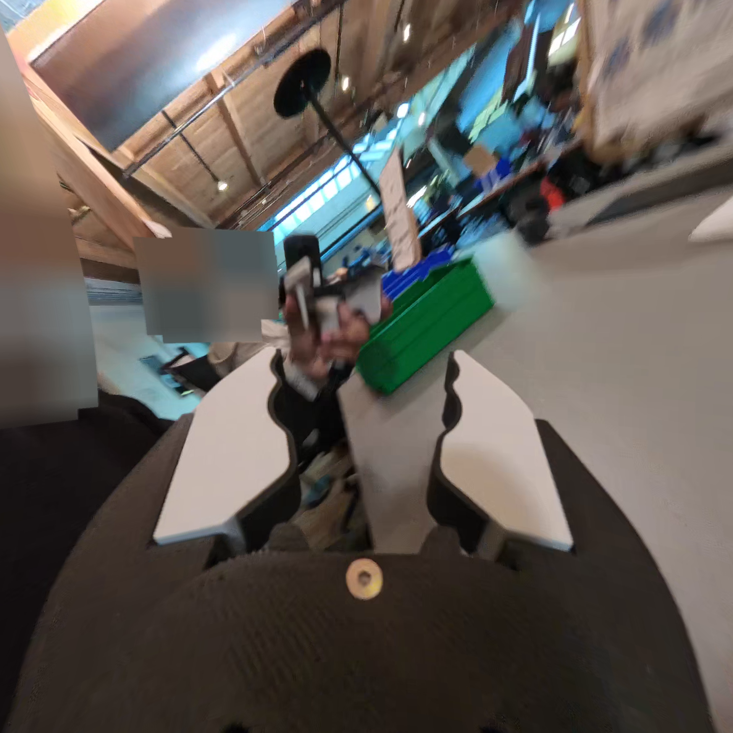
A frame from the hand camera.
How far do you reckon the green bin at (x=428, y=329) is from the surface at (x=173, y=73) in mm? Roughly is fine.

2556

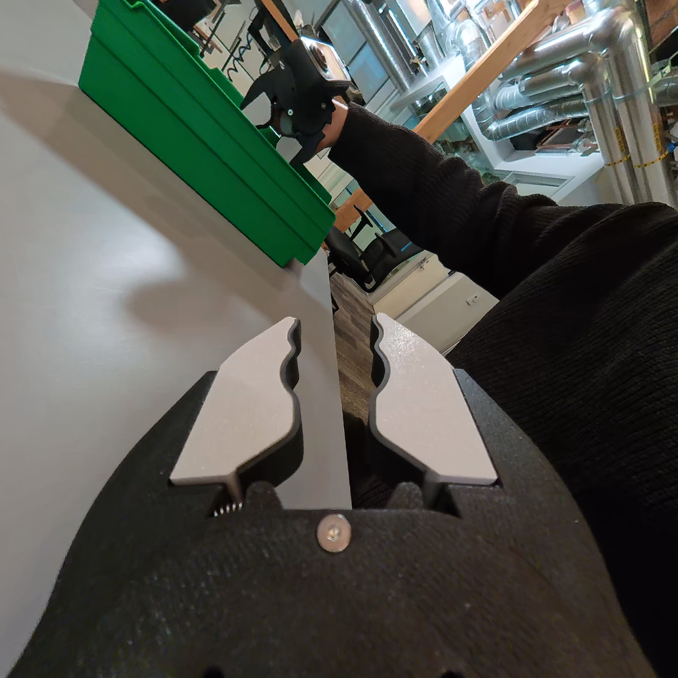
How far do you reckon the surface at (x=584, y=168) is from the black sleeve at (x=458, y=205) in mm? Roughly is fine.

3389

